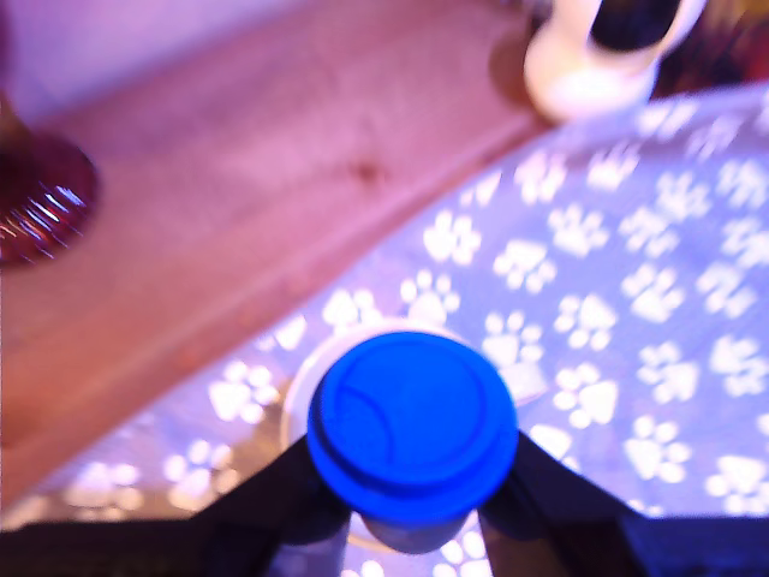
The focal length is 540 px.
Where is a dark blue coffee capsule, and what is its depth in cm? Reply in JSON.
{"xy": [412, 427], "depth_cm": 8.4}
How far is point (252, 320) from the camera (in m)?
0.29
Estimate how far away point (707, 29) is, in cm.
32.5
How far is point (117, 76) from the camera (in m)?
0.35
